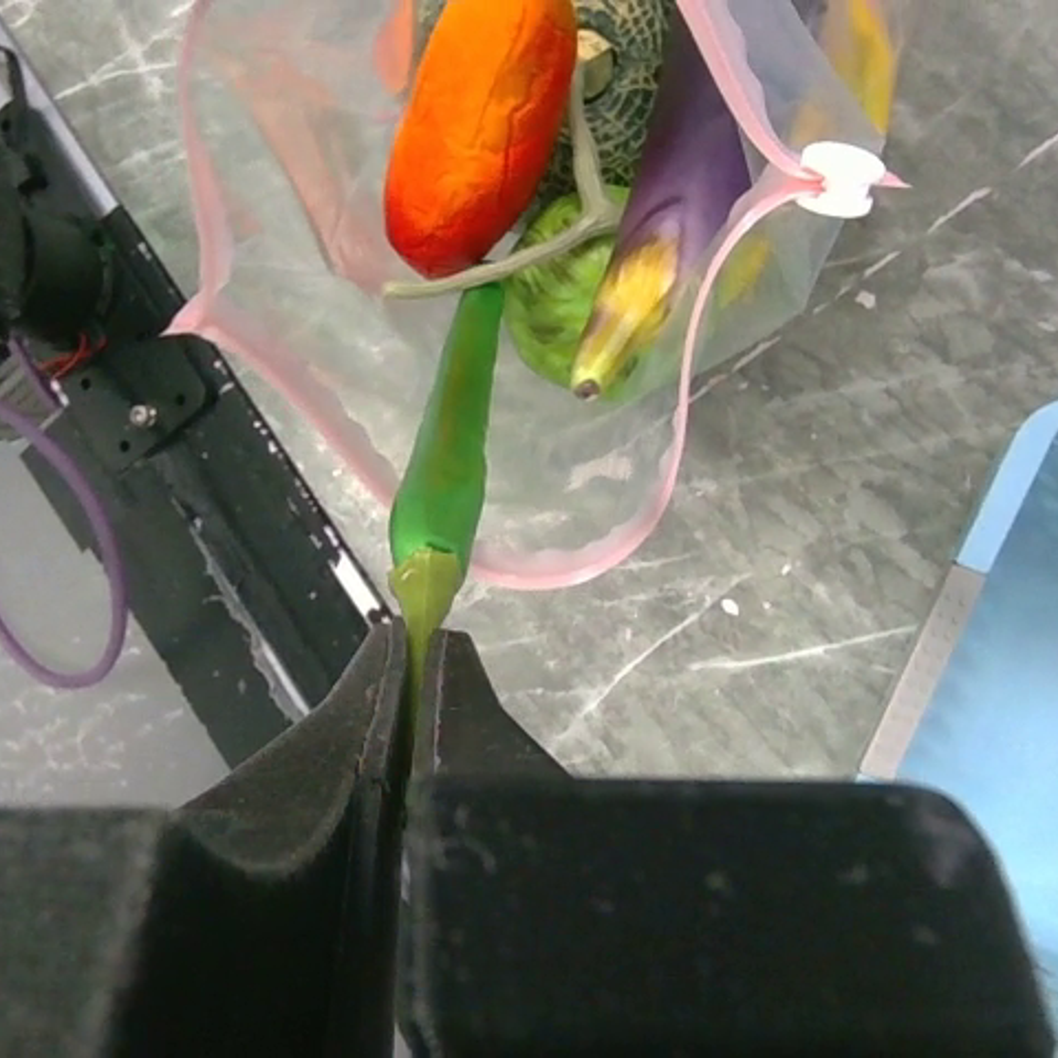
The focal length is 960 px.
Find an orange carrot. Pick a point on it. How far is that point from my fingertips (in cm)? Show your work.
Where the fingertips would meet: at (427, 645), depth ~ 14.9 cm
Orange carrot: at (477, 133), depth ~ 27.7 cm
Forward = object depth - fingertip depth = 27.7 - 14.9 = 12.8 cm
Right of the fingertips ~ 0.9 cm
Down from the fingertips ~ -13.2 cm
Distance = sqrt(forward**2 + right**2 + down**2) = sqrt(12.8**2 + 0.9**2 + (-13.2)**2) = 18.4 cm
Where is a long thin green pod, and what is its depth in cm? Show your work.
Location: (437, 505)
Opposite edges: (405, 478), (482, 494)
Size in pixels = sqrt((482 - 405)**2 + (494 - 478)**2) = 79 px
Real size ~ 1.4 cm
Depth = focal length * real size / size in pixels = 960 * 1.4 / 79 = 17.0 cm
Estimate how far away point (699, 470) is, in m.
0.423
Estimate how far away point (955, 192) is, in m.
0.390
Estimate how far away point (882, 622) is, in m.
0.405
